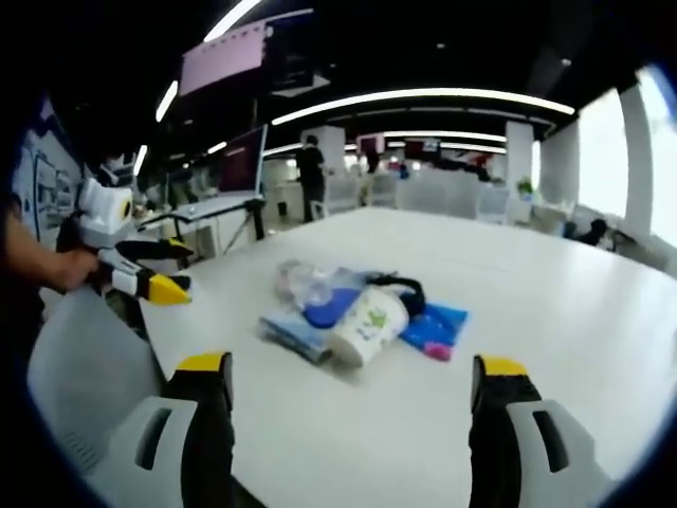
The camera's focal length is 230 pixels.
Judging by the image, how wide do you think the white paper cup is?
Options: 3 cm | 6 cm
6 cm
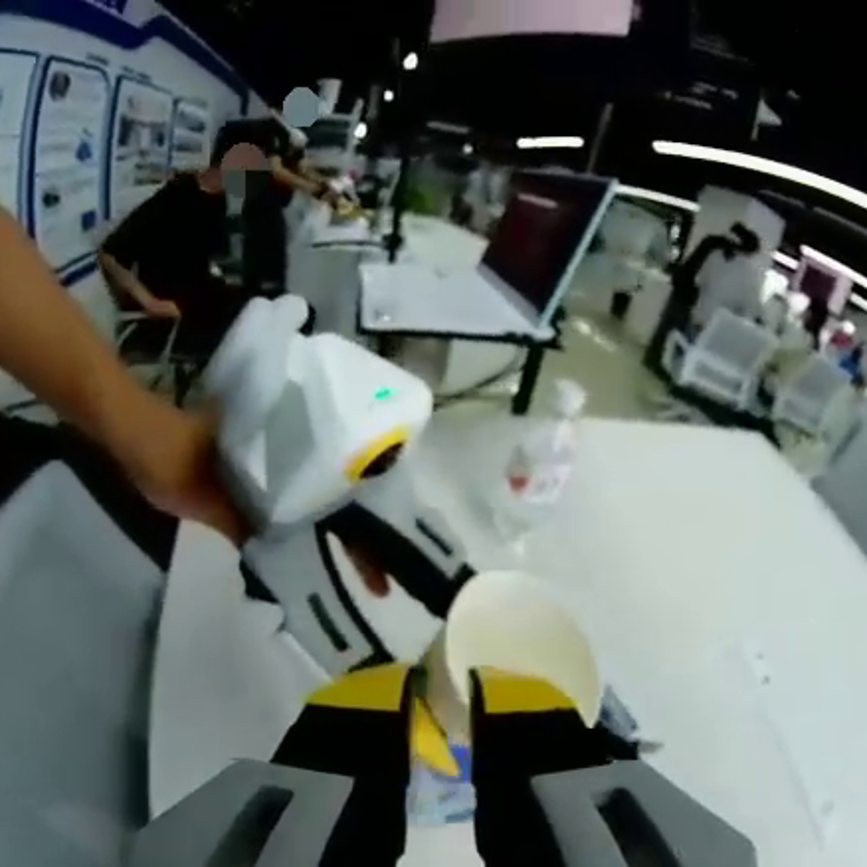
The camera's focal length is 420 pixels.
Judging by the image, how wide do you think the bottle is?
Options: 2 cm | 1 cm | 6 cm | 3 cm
6 cm
